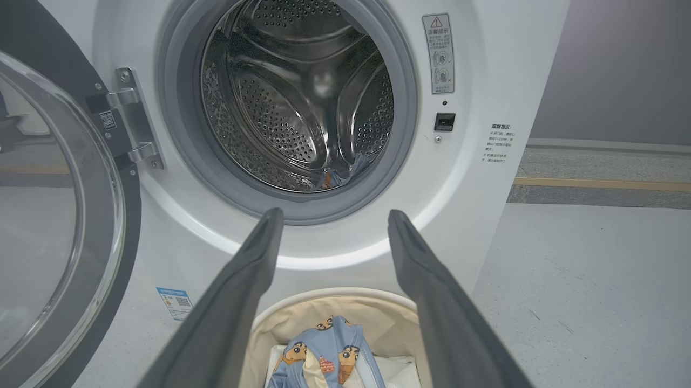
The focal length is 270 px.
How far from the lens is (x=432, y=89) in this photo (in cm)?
30.8

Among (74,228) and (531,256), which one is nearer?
(74,228)

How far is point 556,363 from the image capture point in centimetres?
52.4

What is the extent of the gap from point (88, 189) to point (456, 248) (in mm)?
464

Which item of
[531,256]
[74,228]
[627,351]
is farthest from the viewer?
[531,256]

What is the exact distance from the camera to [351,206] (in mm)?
397

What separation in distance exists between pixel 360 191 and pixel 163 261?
379mm

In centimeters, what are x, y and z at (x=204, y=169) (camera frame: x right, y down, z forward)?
(-20.9, -2.7, 38.8)

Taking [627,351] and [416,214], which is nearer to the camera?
[416,214]

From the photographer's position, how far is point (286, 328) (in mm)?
427

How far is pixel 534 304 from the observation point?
0.655 m

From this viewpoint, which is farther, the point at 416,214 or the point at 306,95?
the point at 306,95

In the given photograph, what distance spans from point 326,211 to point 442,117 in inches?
8.28

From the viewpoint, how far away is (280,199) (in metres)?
0.438

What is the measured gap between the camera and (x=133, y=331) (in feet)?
1.926

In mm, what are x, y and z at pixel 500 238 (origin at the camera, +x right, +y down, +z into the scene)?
(518, 172, 876)

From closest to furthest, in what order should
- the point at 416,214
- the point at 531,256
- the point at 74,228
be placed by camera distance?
the point at 74,228
the point at 416,214
the point at 531,256

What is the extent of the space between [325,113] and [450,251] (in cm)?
44.9

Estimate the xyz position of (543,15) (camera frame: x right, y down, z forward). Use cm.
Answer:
(19.6, -17.1, 24.9)

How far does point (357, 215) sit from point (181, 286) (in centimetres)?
37.0

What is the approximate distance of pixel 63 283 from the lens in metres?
0.254

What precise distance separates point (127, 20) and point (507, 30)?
423 millimetres

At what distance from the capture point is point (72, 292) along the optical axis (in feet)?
0.849
